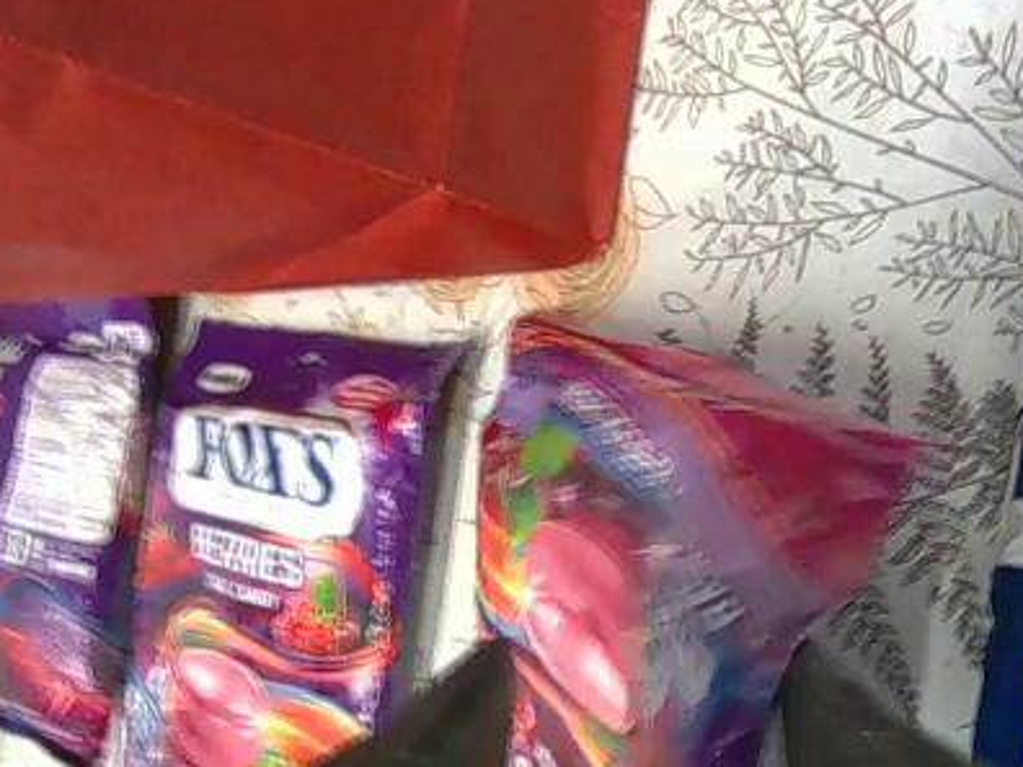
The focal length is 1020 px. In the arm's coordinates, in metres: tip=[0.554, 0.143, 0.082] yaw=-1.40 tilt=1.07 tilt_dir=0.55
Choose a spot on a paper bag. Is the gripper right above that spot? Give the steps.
Paper bag: pixel (81, 96)
Going straight down, the gripper lands at: (645, 659)
Gap right in the picture ≈ -0.070 m
Gap up in the picture ≈ 0.086 m
Picture right, in the arm's axes = (cos(yaw), sin(yaw)) = (cos(-1.40), sin(-1.40)) = (0.170, -0.985)
Picture up, in the arm's axes = (-sin(yaw), cos(yaw)) = (0.985, 0.170)
Move = gap right * picture right + gap up * picture up = -0.070 * (0.170, -0.985) + 0.086 * (0.985, 0.170) = (0.073, 0.084) m
Target = tip + move = (0.554, 0.143) + (0.073, 0.084) = (0.627, 0.227) m
Distance to move = sqrt(0.073^2 + 0.084^2) = 0.111 m
Lined up (within 0.02 m)? 0.111 >= 0.02, so no
